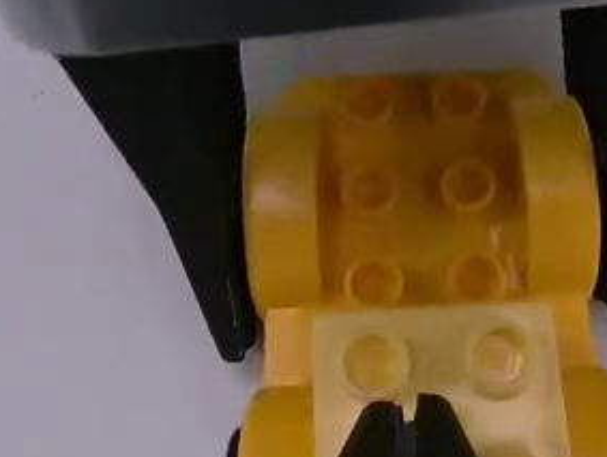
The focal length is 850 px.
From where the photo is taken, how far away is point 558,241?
0.13 meters

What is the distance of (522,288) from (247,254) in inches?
1.71

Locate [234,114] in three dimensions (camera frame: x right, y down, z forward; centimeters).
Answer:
(-1.1, -1.9, 13.9)

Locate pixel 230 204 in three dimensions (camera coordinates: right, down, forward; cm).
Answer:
(-1.1, -0.4, 13.1)

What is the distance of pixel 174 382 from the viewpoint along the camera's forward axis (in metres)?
0.15

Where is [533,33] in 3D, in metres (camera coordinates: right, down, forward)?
(0.049, -0.041, 0.172)

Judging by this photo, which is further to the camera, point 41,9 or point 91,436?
point 91,436

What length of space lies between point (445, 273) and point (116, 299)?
64 mm

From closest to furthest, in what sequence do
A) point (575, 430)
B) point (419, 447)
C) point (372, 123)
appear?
point (419, 447) → point (575, 430) → point (372, 123)

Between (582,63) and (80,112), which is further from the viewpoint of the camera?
(80,112)

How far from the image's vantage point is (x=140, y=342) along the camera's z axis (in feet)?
0.52

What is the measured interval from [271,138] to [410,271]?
3.1cm

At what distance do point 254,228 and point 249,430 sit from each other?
30 millimetres

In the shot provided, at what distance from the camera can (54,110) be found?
0.589 ft

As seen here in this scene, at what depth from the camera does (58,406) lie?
0.16 metres

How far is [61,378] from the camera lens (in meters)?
0.16

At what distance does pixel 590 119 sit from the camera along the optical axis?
0.448 feet

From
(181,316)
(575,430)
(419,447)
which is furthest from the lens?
(181,316)

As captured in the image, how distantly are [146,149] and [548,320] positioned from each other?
0.06 metres

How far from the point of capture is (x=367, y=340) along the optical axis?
121 millimetres

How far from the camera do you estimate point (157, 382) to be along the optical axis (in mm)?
156

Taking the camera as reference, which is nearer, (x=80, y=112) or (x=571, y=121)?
(x=571, y=121)

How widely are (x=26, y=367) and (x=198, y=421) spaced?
3.3cm
